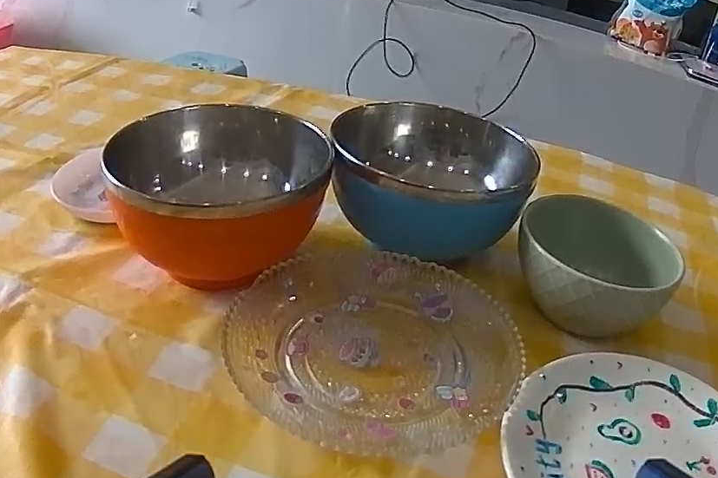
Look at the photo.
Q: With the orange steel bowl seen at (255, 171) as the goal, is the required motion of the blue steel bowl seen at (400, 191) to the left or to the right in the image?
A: left
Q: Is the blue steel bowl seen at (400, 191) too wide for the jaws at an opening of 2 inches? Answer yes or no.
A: yes
